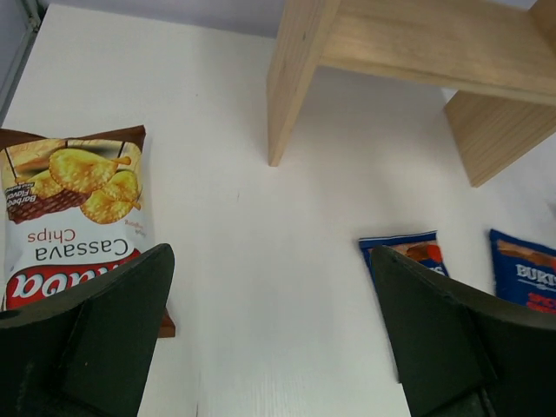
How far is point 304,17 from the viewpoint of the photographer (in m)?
0.388

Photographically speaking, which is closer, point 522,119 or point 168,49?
point 522,119

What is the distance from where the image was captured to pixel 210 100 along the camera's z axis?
583 mm

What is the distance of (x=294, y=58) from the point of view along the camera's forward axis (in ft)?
1.403

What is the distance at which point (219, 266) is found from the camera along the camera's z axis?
45.0cm

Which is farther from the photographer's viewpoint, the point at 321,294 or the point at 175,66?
the point at 175,66

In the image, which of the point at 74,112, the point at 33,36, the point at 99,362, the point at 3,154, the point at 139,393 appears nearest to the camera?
the point at 99,362

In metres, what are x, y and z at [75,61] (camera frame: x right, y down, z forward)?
(-0.340, -0.251, 0.558)

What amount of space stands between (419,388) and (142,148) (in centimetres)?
50.0

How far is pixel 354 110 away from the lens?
65.2 cm

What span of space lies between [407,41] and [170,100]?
1.220 ft

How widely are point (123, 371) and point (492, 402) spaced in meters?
0.097

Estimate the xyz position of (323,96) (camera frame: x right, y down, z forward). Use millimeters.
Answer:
(85, -221, 651)

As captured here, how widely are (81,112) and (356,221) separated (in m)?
0.457

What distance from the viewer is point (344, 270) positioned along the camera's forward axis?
0.488m

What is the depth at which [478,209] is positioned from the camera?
0.603 m

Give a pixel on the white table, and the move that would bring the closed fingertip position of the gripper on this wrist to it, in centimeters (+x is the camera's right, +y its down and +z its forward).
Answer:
(261,261), offset (-2.3, 4.9, 31.8)

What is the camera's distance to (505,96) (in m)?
0.426
